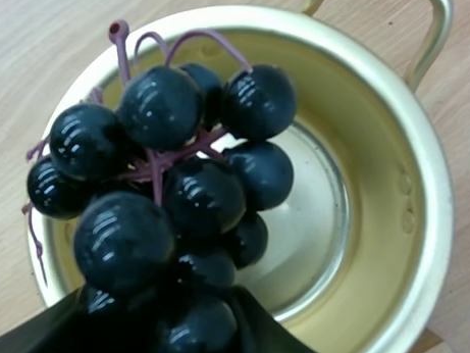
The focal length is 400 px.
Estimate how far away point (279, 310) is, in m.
0.21
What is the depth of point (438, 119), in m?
0.22
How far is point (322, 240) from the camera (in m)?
0.21
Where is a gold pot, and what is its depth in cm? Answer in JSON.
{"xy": [353, 267], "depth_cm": 19.7}
